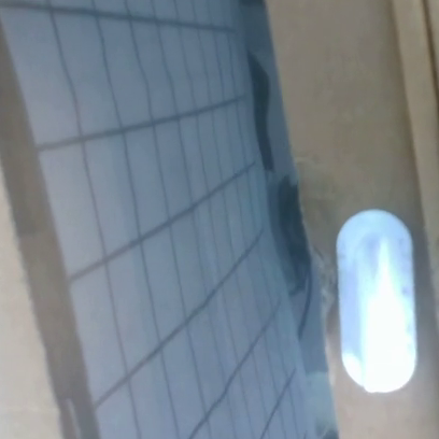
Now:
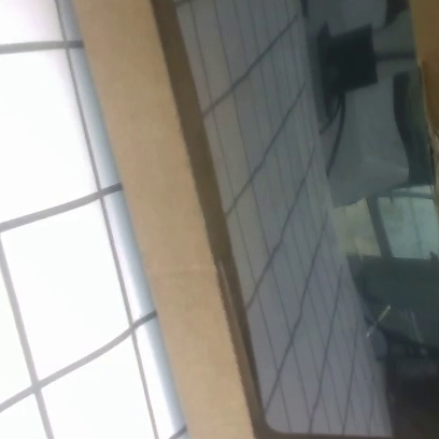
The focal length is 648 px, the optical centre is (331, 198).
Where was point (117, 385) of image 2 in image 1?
out of view
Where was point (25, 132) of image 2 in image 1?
out of view
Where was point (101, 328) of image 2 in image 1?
out of view
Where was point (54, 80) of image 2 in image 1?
out of view
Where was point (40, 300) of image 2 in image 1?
out of view
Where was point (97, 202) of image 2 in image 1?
out of view
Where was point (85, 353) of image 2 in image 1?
out of view
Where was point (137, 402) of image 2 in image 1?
out of view
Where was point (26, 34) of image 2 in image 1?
out of view
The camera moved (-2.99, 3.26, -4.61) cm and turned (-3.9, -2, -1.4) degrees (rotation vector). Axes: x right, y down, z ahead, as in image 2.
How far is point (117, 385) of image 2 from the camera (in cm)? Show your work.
Match in image 1: out of view, so can't triangulate
Estimated depth ≈ 22.3 cm
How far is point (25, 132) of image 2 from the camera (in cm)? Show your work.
Match in image 1: out of view, so can't triangulate
Estimated depth ≈ 19.7 cm
